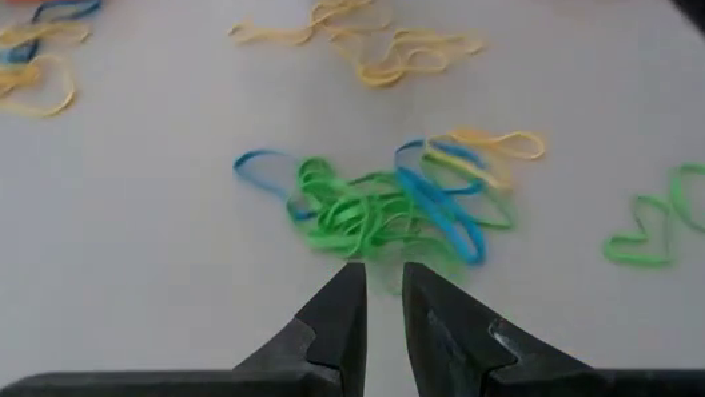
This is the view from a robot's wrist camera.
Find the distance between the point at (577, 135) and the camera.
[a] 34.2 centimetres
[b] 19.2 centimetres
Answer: a
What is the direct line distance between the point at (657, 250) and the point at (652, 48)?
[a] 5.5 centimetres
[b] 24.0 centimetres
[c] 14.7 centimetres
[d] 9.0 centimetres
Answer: b
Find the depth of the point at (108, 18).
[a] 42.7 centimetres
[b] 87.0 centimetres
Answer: a
